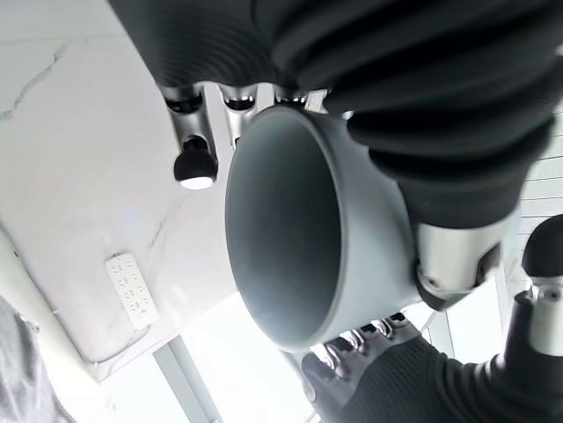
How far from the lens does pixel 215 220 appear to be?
2.892ft

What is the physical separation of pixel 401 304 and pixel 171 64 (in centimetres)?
10.2

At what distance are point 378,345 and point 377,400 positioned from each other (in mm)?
25

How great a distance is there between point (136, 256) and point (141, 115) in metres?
0.379

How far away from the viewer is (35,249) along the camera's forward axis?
0.600 meters

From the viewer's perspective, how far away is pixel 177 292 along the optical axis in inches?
31.49

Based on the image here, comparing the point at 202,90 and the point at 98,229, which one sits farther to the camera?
the point at 98,229

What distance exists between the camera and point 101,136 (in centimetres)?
68.9

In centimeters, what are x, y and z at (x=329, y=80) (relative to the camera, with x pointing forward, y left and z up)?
(6.2, -1.0, 3.3)

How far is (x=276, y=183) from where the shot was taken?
13.4 centimetres

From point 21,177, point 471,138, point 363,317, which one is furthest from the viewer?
point 21,177

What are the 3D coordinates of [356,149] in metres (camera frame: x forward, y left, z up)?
(0.078, -0.020, 0.022)

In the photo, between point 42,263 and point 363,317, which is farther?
point 42,263

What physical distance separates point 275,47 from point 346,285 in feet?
0.203

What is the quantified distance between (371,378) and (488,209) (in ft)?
0.344

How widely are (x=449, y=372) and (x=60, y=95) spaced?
0.869 meters

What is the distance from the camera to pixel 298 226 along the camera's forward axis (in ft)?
0.458

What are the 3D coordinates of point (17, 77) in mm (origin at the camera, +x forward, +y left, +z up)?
(587, 581, 321)

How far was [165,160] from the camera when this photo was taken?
2.575 ft

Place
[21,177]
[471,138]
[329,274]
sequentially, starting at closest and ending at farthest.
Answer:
[471,138]
[329,274]
[21,177]

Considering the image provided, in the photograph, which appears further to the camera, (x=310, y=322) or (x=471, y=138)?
(x=310, y=322)

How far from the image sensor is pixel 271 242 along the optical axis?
0.141m

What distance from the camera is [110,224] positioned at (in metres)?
0.696
